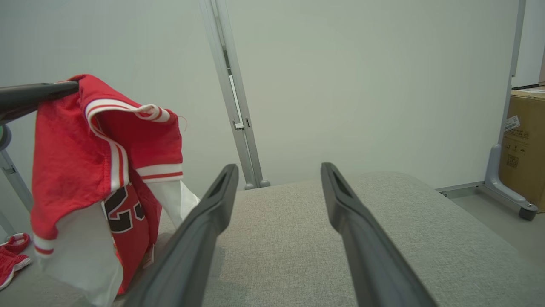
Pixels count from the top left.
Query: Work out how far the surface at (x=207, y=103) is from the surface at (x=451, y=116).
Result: 32.1in
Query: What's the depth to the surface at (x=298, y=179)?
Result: 31.5in
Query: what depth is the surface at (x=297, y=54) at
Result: 25.2in
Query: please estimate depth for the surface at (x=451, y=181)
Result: 31.7in
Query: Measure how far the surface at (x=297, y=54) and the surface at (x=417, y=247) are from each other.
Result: 22.3in
